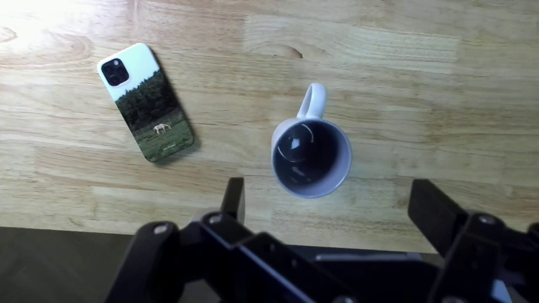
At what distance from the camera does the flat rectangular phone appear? 0.414 m
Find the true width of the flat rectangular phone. 0.078 m
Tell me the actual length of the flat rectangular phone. 0.150 m
